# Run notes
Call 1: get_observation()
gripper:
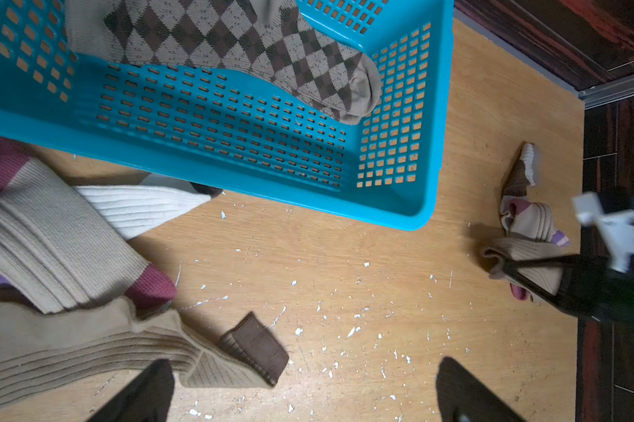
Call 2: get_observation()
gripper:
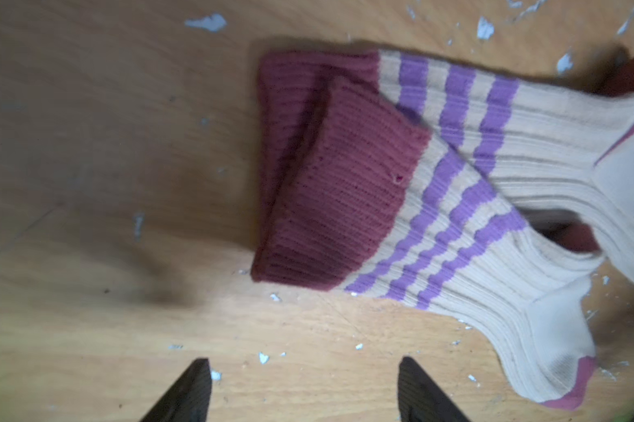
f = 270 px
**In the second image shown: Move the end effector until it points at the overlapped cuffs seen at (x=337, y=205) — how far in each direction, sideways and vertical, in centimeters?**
Shift it 1.6 cm right and 4.5 cm up.

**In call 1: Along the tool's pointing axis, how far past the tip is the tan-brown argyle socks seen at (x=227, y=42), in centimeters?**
The tan-brown argyle socks seen at (x=227, y=42): 26.5 cm.

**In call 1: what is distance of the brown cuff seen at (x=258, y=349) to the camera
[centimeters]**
The camera is 29.6 cm from the brown cuff seen at (x=258, y=349).

